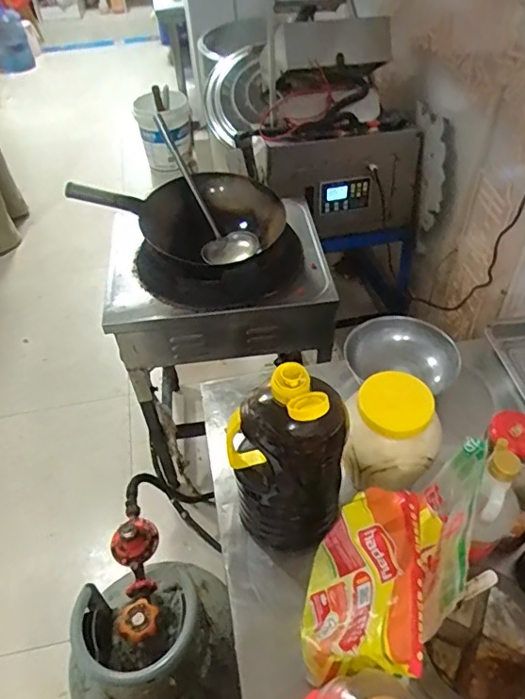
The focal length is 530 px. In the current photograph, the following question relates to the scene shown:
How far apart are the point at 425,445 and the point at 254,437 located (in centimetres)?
23.2

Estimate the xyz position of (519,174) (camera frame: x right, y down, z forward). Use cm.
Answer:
(46.7, -31.8, 96.9)

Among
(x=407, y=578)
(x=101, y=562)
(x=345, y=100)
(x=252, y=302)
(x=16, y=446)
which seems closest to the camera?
(x=407, y=578)

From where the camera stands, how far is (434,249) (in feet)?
4.549

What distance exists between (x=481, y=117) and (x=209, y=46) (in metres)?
0.680

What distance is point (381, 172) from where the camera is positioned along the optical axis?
1.290 meters

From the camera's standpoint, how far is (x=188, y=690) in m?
0.818

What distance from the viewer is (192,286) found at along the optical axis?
42.72 inches

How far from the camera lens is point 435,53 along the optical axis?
1.106 m

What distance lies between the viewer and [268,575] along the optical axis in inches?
27.67

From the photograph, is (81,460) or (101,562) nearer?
(101,562)

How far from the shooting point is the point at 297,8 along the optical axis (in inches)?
40.40

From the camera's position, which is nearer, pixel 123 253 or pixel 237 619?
pixel 237 619

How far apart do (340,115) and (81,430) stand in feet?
3.820

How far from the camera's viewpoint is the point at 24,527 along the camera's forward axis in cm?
148.9

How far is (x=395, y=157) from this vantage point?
1270 mm

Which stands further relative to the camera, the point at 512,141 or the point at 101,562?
the point at 101,562

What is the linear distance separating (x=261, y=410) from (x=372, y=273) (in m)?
1.474

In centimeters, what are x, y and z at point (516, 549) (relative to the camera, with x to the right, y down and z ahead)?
(33.2, 26.1, 69.5)

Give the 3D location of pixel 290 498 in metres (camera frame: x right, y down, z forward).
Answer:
(0.033, 0.175, 0.627)

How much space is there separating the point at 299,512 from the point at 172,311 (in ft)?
1.865

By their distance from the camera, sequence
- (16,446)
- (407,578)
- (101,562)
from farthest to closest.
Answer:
(16,446) > (101,562) > (407,578)

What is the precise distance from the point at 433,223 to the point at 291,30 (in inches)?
22.85
